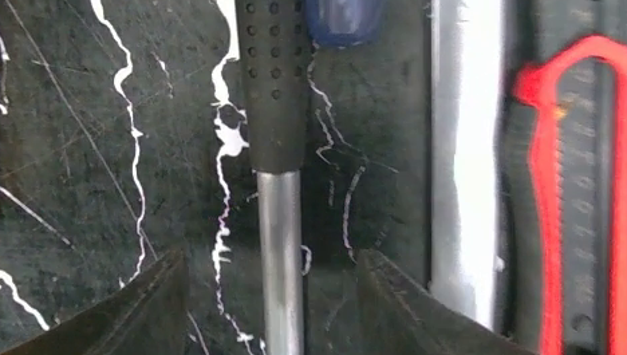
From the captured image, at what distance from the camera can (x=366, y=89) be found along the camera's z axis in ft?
0.529

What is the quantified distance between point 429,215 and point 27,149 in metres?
0.125

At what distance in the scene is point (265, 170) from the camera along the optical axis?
0.161 m

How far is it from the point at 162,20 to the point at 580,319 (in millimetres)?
143

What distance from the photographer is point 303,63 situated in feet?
0.505

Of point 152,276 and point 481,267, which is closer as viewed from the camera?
point 152,276

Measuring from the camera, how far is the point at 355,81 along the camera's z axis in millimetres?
161

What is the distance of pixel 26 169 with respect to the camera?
179 mm

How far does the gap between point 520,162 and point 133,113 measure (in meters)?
0.109

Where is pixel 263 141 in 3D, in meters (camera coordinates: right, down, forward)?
(-0.014, -0.010, 0.158)

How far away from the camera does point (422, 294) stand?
0.365 feet

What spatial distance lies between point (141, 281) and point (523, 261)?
107 mm

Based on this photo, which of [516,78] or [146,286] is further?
[516,78]

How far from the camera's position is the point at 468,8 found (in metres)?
0.145

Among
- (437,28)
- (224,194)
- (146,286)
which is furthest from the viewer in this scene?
(224,194)

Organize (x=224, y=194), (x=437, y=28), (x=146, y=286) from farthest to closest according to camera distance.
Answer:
(x=224, y=194)
(x=437, y=28)
(x=146, y=286)

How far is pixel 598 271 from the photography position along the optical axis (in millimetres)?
161

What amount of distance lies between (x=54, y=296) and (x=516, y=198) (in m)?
0.152

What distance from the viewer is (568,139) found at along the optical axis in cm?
14.8

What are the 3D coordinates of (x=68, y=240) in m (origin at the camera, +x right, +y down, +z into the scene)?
(-0.081, 0.021, 0.186)

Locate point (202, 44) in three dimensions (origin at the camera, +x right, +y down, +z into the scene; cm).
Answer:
(-3.1, -3.7, 16.1)

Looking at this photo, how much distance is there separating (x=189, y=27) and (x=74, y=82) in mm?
40

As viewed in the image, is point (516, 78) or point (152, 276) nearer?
point (152, 276)
